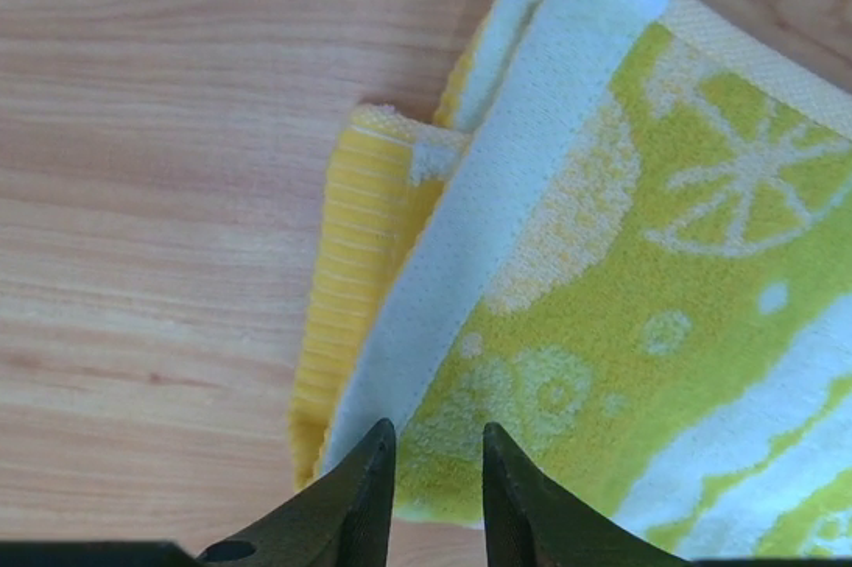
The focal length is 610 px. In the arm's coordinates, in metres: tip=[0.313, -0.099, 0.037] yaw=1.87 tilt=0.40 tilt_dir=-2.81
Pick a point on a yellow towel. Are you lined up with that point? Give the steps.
Yellow towel: at (665, 273)
Spot straight below the gripper: (438, 424)
Offset right in the image ≈ 0.054 m
Offset up in the image ≈ 0.039 m
Image right, in the arm's axes = (cos(yaw), sin(yaw)) = (cos(1.87), sin(1.87)) = (-0.295, 0.956)
Image up, in the arm's axes = (-sin(yaw), cos(yaw)) = (-0.956, -0.295)
Move = offset right * image right + offset up * image up = 0.054 * (-0.295, 0.956) + 0.039 * (-0.956, -0.295) = (-0.053, 0.040) m
New position = tip + move = (0.313, -0.099) + (-0.053, 0.040) = (0.260, -0.059) m
Length of the move = sqrt((-0.053)^2 + 0.040^2) = 0.066 m
Lined up (within 0.02 m)? 0.066 >= 0.02, so no
